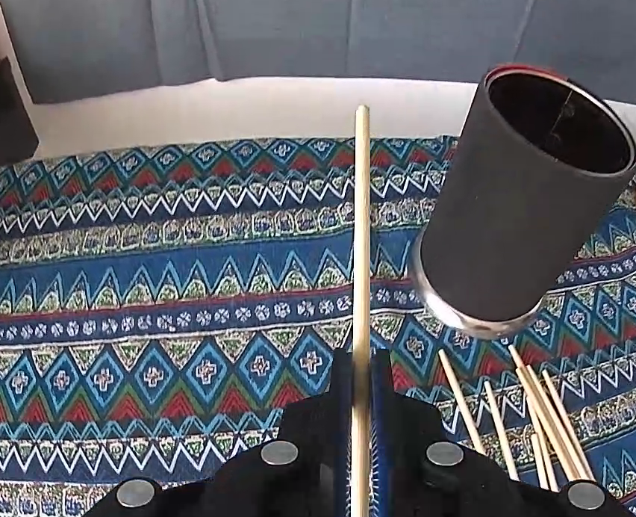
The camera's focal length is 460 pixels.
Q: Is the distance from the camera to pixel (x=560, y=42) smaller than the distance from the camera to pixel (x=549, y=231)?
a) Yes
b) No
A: b) No
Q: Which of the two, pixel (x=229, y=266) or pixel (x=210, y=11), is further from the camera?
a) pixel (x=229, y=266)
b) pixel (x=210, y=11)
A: b) pixel (x=210, y=11)
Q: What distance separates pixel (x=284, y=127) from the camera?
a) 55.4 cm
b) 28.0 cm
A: a) 55.4 cm
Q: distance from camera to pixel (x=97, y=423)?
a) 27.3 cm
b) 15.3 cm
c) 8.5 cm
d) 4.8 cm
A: a) 27.3 cm
